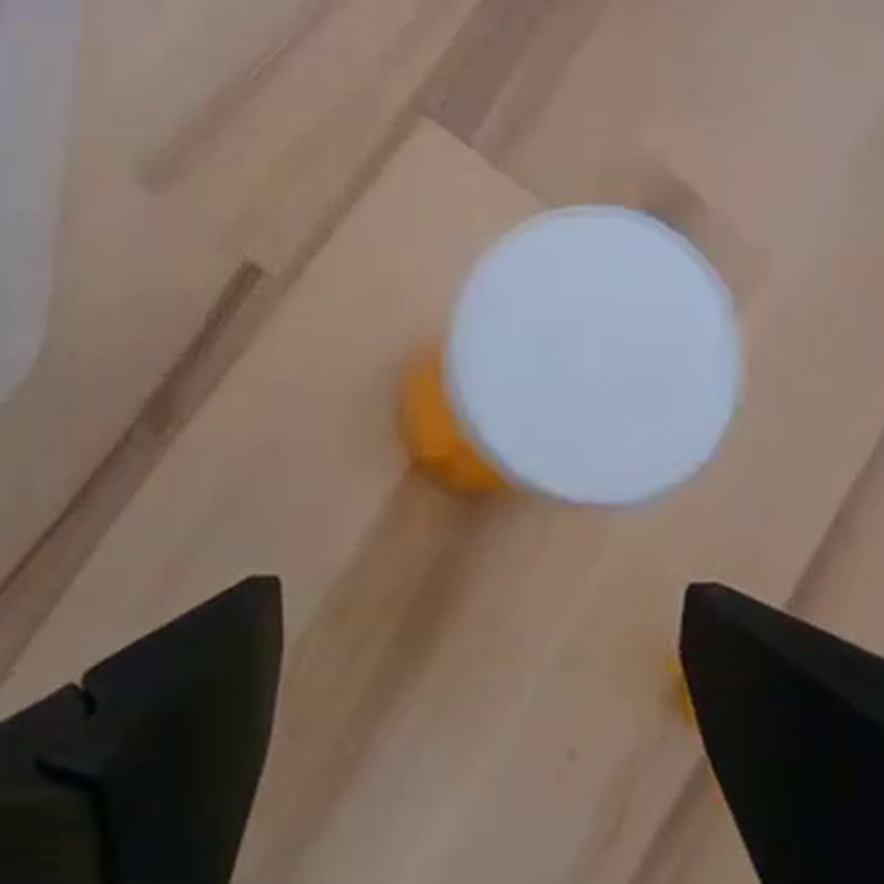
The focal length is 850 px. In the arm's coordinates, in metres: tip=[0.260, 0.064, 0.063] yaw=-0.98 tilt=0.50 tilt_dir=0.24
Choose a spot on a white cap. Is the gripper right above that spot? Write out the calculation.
White cap: pixel (591, 358)
Where the gripper would land: (406, 611)
Error right in the picture: about 0.016 m
Error up in the picture: about 0.039 m
Picture right, in the arm's axes = (cos(yaw), sin(yaw)) = (cos(-0.98), sin(-0.98)) = (0.557, -0.830)
Picture up, in the arm's axes = (-sin(yaw), cos(yaw)) = (0.830, 0.557)
Move = error right * picture right + error up * picture up = 0.016 * (0.557, -0.830) + 0.039 * (0.830, 0.557) = (0.041, 0.008) m
New position = tip + move = (0.260, 0.064) + (0.041, 0.008) = (0.301, 0.072) m
Length of the move = sqrt(0.041^2 + 0.008^2) = 0.042 m
Lined up (within 0.02 m)? 0.042 >= 0.02, so no
